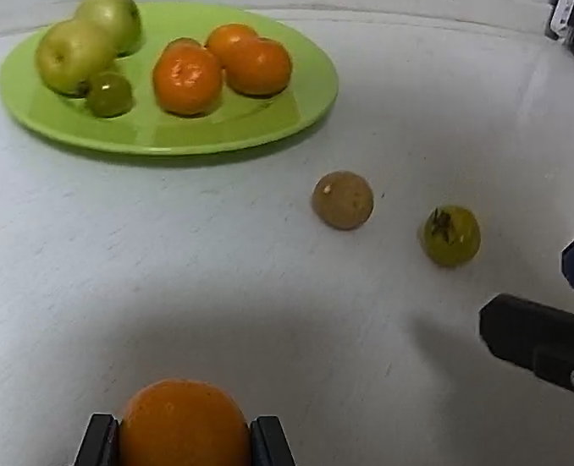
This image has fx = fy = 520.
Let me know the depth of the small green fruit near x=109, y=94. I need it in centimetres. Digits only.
27.7

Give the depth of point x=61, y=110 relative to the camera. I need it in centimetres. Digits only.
27.4

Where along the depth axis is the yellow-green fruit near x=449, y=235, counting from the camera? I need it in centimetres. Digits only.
23.8

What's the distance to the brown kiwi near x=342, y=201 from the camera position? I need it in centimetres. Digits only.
24.8

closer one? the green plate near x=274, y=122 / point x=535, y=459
point x=535, y=459

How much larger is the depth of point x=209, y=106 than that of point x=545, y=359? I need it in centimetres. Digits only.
17.5

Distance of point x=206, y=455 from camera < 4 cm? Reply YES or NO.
NO.

